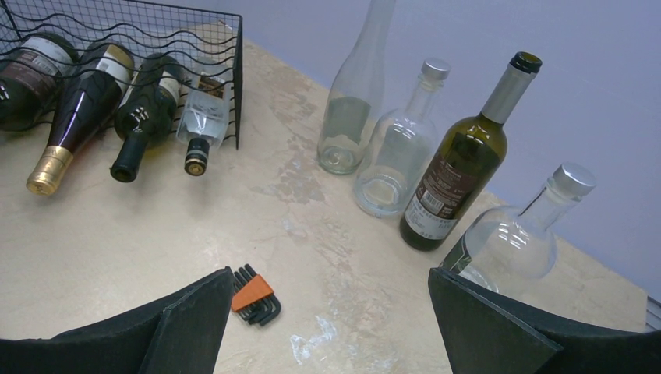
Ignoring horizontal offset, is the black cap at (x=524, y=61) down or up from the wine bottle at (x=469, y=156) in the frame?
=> up
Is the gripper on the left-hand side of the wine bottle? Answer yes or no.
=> yes
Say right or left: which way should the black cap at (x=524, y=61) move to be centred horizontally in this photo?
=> left
